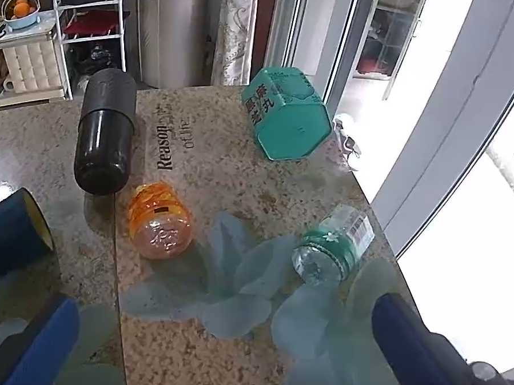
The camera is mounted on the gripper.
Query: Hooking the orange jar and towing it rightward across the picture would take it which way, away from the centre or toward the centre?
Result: toward the centre
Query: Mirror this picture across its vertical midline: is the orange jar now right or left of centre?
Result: right
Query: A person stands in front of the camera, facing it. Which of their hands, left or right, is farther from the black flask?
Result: left
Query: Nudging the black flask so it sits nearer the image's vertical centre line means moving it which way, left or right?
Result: right
